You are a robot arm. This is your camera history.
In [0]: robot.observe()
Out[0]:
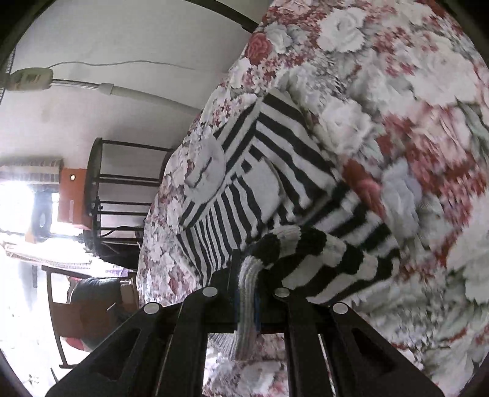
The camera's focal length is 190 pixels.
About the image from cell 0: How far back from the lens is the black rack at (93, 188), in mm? 624 millimeters
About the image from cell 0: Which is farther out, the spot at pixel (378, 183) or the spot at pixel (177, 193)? The spot at pixel (177, 193)
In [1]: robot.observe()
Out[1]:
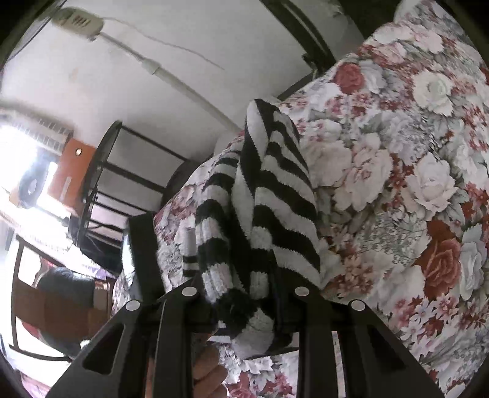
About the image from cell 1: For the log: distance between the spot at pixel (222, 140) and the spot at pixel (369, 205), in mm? 691 millimeters
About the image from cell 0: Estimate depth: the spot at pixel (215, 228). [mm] 365 millimeters
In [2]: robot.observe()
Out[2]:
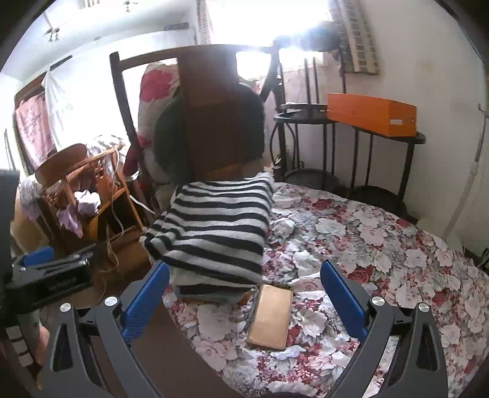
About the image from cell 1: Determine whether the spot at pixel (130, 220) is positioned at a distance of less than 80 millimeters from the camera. No
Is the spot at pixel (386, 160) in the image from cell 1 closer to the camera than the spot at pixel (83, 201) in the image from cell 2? Yes
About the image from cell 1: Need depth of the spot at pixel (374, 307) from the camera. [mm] 146 millimeters
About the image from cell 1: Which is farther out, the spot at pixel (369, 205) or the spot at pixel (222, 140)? The spot at pixel (222, 140)
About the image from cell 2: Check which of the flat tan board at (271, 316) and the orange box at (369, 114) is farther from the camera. The orange box
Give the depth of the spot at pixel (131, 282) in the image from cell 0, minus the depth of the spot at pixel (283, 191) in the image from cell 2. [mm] 139 millimeters
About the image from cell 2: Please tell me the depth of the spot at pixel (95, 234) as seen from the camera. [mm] 792 millimeters
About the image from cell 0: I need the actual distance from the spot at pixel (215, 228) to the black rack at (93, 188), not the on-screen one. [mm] 673 millimeters
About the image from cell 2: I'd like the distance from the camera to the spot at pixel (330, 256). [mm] 499 millimeters
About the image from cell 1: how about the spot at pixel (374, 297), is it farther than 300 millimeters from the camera No
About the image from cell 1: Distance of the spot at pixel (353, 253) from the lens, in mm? 196 millimeters
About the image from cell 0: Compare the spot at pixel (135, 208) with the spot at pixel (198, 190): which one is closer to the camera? The spot at pixel (198, 190)
